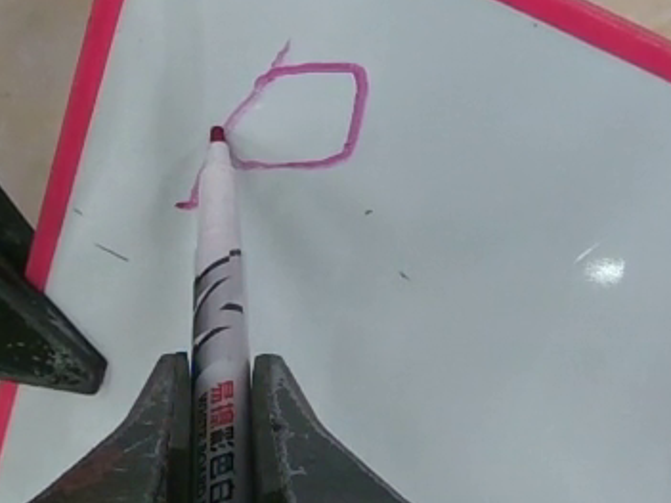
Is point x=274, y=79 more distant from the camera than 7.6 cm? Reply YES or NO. YES.
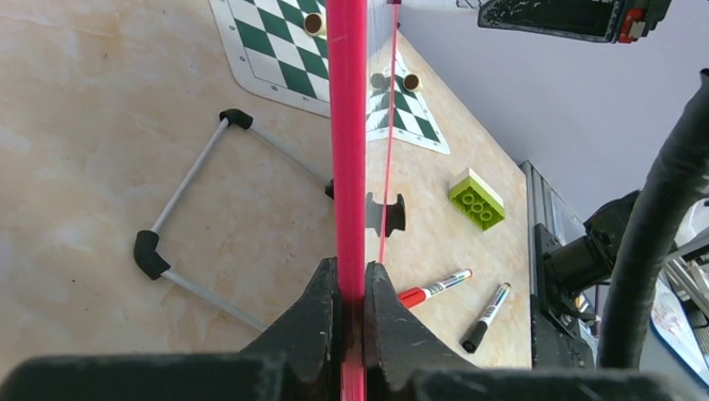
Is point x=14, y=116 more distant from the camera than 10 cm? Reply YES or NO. YES.
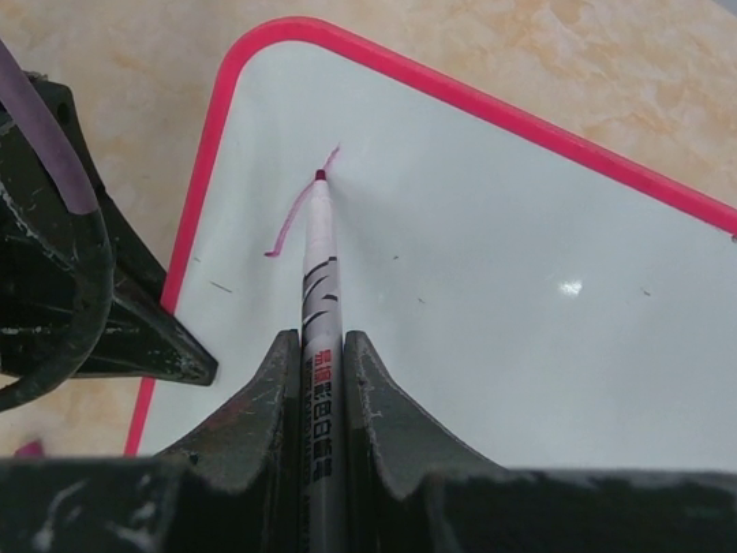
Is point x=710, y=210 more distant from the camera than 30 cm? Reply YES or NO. NO.
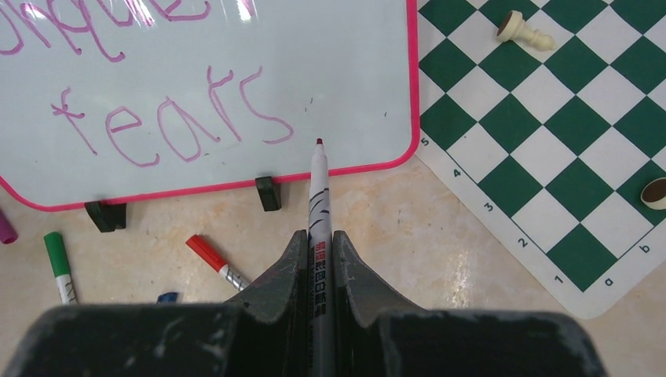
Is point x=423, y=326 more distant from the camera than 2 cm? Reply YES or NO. YES.
